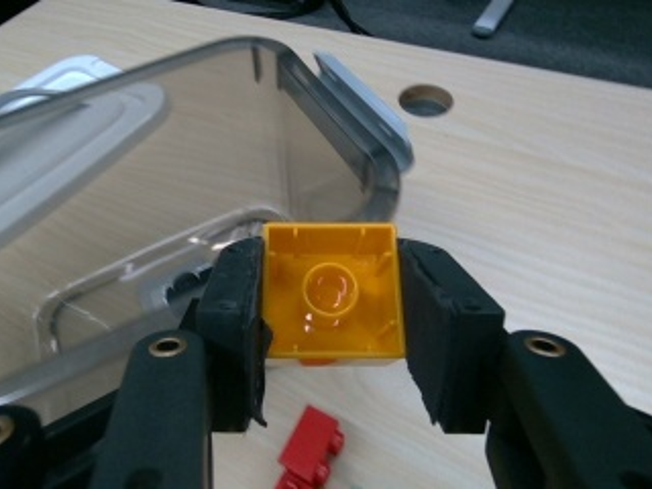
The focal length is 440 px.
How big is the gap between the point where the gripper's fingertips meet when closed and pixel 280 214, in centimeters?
23.4

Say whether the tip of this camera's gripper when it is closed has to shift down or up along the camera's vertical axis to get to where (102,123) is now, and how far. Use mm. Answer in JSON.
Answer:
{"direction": "up", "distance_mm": 79}

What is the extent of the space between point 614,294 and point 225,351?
0.993ft

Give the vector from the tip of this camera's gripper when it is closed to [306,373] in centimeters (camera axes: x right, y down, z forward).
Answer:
(-1.2, 7.1, 15.7)

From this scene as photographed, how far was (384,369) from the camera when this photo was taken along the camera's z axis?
0.27 metres

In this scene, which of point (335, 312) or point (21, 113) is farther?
point (21, 113)

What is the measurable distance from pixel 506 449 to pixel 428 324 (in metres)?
0.02

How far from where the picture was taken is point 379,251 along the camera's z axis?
109 millimetres

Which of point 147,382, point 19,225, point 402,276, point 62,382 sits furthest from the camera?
point 19,225

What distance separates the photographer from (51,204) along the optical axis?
26.7cm

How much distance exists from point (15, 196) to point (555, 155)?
0.39 metres

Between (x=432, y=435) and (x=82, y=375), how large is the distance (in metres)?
0.19

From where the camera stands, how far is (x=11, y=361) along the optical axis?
27.6cm

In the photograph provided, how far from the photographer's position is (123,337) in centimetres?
14.5

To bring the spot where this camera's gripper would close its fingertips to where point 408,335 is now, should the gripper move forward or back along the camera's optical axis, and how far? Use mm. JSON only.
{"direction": "back", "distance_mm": 20}

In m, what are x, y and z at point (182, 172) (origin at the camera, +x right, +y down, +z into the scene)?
(-0.099, -0.050, 0.299)

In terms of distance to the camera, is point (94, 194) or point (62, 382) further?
point (94, 194)

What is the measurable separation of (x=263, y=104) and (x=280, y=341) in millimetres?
211

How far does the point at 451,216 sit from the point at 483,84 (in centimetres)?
17.0

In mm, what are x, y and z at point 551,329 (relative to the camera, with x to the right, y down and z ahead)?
(139, 53, 285)

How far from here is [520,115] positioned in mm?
403

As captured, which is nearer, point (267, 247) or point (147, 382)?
point (147, 382)

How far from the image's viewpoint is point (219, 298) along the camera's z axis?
2.99 inches

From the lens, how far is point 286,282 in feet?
0.35

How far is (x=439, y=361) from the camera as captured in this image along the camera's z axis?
78 mm

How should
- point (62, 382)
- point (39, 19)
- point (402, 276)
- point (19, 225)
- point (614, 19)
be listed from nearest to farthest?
point (402, 276), point (62, 382), point (19, 225), point (39, 19), point (614, 19)

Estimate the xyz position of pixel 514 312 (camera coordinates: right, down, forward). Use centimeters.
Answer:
(11.9, 4.4, 29.1)
